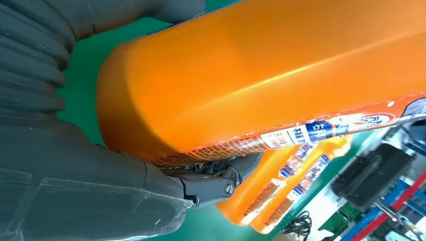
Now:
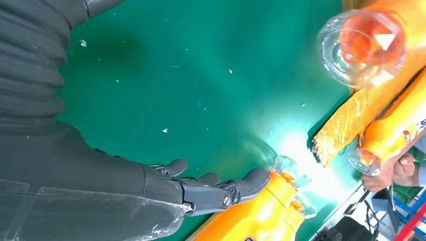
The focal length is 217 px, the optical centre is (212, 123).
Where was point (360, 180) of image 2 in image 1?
hidden
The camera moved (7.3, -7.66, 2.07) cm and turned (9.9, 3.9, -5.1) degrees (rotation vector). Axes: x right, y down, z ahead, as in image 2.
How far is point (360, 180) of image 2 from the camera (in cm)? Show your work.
In image 1: hidden, so can't triangulate
Depth ≈ 63.8 cm
